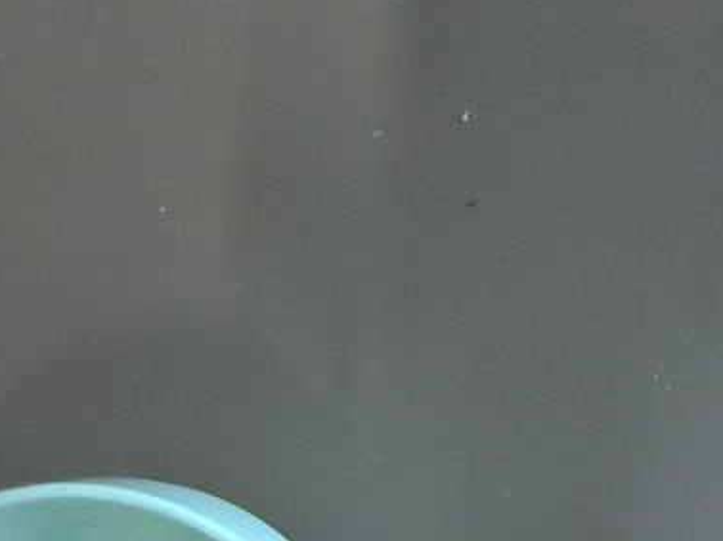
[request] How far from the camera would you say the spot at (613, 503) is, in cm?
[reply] 23.0 cm
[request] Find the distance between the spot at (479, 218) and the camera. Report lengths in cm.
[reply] 23.4 cm
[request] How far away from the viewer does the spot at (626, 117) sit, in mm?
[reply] 225 mm
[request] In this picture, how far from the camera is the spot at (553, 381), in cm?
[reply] 23.2 cm
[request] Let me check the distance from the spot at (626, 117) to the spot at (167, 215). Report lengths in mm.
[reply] 128 mm
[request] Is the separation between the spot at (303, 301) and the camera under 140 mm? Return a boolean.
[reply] false
